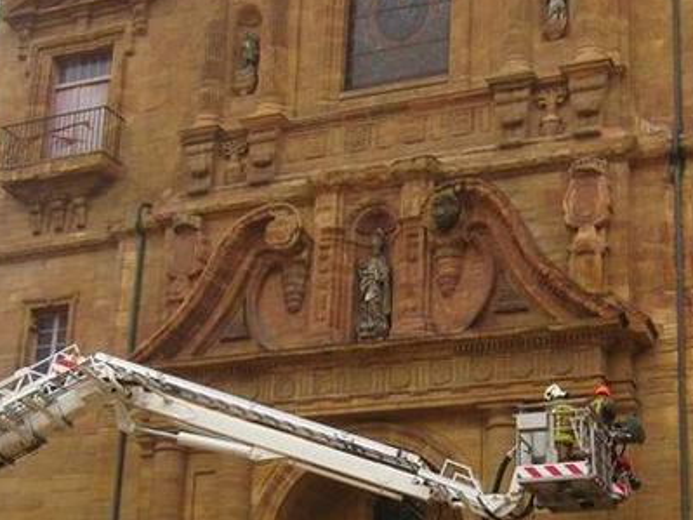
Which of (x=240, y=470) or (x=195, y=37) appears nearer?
(x=240, y=470)

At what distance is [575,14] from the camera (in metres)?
21.1

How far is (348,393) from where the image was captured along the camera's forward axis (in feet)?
66.6

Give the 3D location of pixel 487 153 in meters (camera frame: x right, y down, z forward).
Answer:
(1.94, -1.46, 20.92)

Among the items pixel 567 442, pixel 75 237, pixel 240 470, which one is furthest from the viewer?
pixel 75 237

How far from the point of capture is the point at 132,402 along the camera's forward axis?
52.1 ft

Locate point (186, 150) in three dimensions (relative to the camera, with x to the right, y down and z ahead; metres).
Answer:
(-2.42, -1.66, 23.45)

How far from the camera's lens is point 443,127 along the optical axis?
21.5 meters

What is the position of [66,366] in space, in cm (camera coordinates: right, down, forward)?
(-292, 111, 1619)

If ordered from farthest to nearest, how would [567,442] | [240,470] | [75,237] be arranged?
1. [75,237]
2. [240,470]
3. [567,442]

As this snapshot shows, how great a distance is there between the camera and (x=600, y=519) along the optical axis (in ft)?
59.3

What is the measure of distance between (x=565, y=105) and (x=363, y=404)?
193 inches

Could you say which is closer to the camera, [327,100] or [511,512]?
[511,512]

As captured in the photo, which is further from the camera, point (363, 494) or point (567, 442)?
point (363, 494)

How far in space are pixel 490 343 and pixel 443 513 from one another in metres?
2.48

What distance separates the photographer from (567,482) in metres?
15.3

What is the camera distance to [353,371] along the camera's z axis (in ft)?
66.9

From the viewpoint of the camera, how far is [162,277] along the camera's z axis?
75.6 feet

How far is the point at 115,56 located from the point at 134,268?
3.99 metres

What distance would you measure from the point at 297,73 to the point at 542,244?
5.29 meters

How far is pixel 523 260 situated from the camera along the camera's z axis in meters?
19.8

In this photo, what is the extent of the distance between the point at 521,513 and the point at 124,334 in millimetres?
8776

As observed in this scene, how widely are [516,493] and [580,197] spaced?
5.04 m
